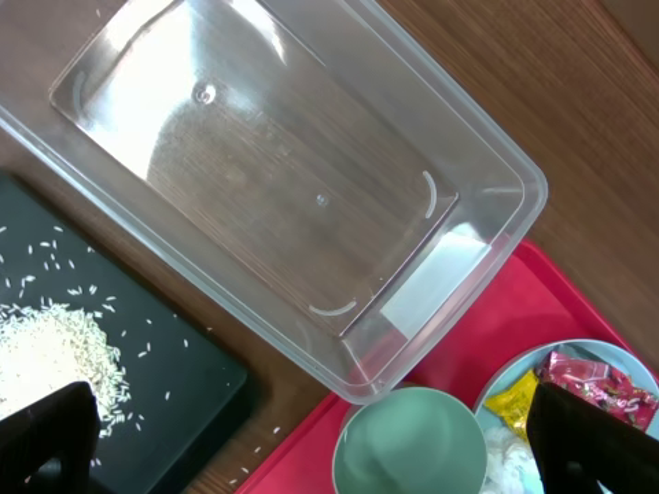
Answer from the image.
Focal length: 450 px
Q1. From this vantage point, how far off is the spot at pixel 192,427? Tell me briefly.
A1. Close to 13.9 inches.

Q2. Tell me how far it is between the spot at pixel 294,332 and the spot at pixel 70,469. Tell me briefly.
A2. approx 11.0 inches

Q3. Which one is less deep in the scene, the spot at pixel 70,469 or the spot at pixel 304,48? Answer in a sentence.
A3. It's the spot at pixel 70,469.

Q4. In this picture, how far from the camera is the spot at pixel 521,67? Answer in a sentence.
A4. I'd say 14.6 inches.

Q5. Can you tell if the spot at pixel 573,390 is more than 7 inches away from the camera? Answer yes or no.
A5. yes

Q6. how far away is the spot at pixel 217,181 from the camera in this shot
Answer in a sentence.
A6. I'd estimate 13.5 inches.

